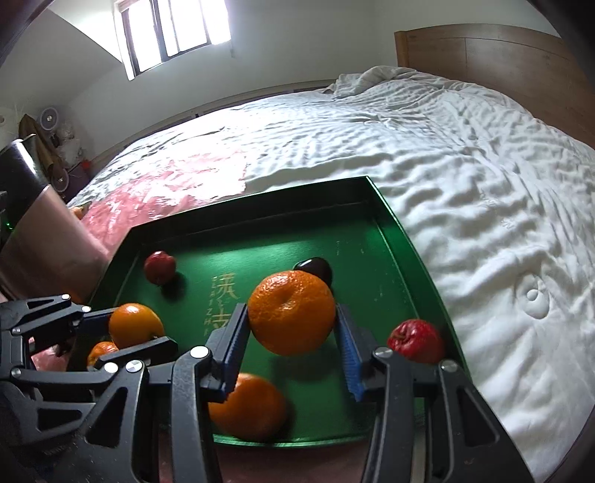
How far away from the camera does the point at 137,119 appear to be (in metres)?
1.475

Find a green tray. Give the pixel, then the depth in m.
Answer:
[402,237], 0.161 m

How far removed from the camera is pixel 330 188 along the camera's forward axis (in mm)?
235

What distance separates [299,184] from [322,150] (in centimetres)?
12.0

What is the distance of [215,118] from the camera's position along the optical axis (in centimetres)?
96.7

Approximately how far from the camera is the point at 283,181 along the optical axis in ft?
0.973

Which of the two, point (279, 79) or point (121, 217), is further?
point (279, 79)

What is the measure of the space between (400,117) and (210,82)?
1670 mm

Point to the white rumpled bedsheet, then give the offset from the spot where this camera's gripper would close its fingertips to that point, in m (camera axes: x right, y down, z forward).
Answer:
(464, 167), offset (0.238, -0.149, 0.104)

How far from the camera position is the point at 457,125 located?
0.397 m

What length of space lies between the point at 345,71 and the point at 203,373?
6.875ft

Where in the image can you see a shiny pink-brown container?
(44,230)

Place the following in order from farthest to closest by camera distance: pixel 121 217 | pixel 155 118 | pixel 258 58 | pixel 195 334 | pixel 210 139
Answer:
pixel 155 118 > pixel 258 58 > pixel 210 139 > pixel 121 217 > pixel 195 334

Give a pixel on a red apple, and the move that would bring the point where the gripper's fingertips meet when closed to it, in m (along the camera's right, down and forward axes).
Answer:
(416, 341), offset (0.065, 0.012, -0.029)

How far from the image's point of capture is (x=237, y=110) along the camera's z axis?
1.048 meters

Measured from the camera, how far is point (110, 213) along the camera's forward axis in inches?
14.02

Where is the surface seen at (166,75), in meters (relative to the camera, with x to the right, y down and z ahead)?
(-1.044, -1.460, 1.285)

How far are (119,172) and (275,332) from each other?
931 mm

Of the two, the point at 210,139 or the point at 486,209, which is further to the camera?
the point at 210,139

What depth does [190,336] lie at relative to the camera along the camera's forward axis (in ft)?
0.521

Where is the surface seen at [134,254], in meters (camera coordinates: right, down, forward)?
(-0.206, 0.007, 0.250)

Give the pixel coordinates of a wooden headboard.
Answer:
(501, 55)
